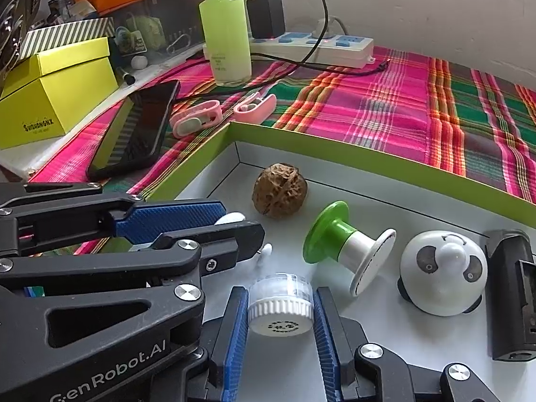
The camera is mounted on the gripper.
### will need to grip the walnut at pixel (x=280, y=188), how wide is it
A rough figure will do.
3 centimetres.

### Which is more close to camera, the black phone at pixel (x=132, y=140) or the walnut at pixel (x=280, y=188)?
The walnut.

